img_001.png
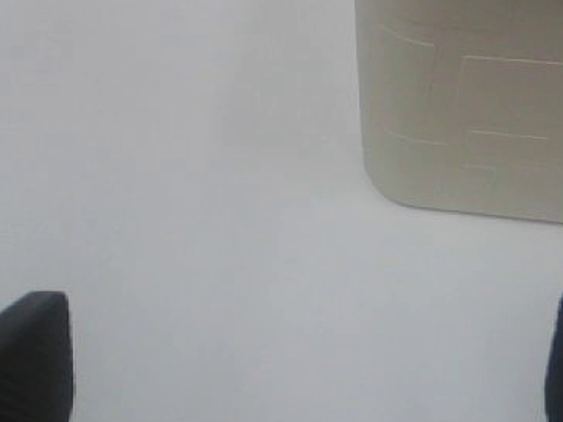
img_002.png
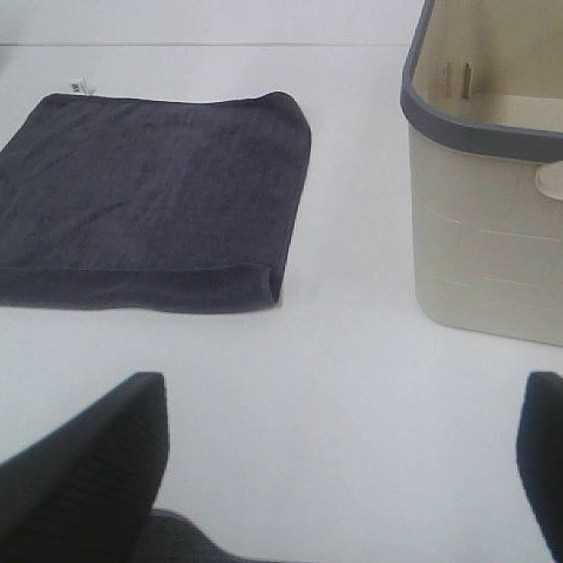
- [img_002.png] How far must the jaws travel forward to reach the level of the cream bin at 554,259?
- 9.1in.
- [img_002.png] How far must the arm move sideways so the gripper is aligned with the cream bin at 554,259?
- Right 5.2in.
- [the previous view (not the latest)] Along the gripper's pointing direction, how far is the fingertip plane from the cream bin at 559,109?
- 8.1in.
